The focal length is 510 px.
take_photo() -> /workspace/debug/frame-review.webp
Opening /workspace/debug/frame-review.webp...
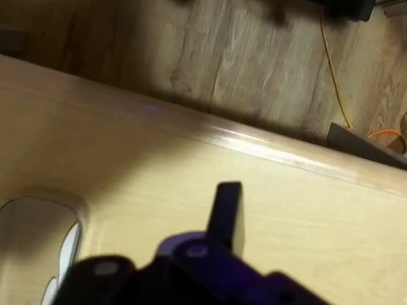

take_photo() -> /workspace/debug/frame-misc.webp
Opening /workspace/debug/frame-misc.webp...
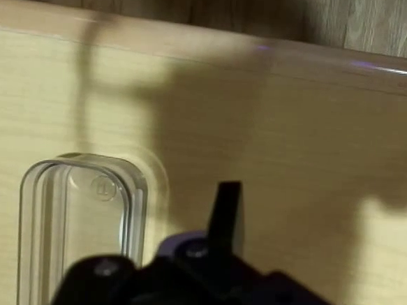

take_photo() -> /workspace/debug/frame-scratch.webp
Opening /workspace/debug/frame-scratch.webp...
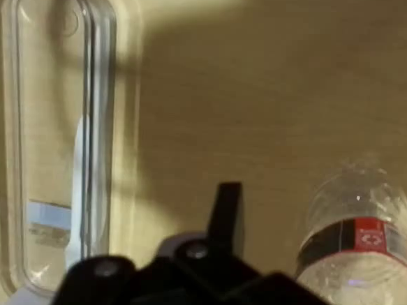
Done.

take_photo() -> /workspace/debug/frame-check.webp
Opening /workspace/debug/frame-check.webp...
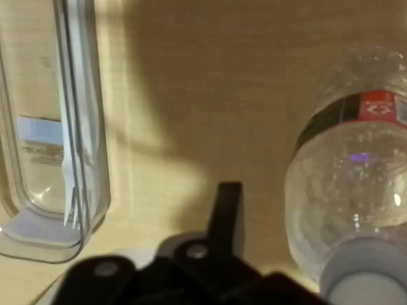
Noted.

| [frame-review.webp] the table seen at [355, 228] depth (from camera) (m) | 0.55 |
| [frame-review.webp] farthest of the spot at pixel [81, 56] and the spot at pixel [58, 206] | spot at pixel [81, 56] |
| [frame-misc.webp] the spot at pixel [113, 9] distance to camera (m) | 1.25 |
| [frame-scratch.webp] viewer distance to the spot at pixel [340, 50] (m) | 0.32 |
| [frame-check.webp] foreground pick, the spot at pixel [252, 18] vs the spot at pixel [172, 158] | spot at pixel [252, 18] |
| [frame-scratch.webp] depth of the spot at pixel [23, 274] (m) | 0.44 |
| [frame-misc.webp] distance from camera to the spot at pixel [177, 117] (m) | 0.41 |
